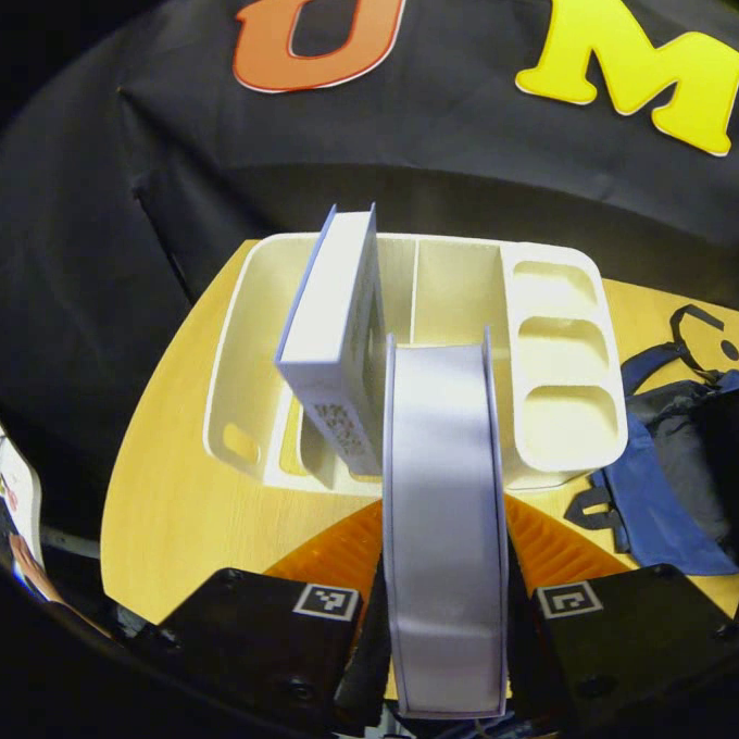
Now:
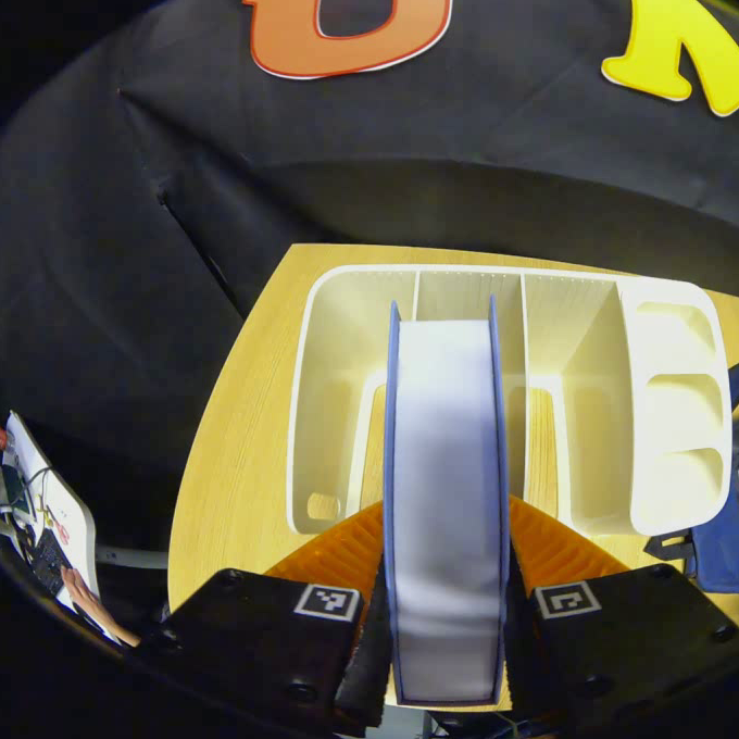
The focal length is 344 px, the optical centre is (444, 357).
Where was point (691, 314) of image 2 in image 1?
[575, 274]
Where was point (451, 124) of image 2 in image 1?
[384, 134]
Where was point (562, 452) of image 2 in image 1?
hidden
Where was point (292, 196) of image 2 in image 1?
[249, 196]
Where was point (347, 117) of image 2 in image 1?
[300, 127]
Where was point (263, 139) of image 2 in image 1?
[230, 143]
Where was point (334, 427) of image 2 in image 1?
[256, 373]
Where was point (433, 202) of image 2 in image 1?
[365, 202]
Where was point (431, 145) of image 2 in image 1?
[367, 151]
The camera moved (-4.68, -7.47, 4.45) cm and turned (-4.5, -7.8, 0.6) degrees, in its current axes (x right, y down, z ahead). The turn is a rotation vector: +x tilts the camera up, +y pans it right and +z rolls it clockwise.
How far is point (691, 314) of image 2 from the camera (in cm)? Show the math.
Same point in image 1: (575, 274)
Lens distortion: too large to triangulate
Estimated depth ≈ 23.9 cm
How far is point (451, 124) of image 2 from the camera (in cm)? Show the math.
Same point in image 1: (384, 134)
Lens distortion: too large to triangulate
Estimated depth ≈ 32.2 cm
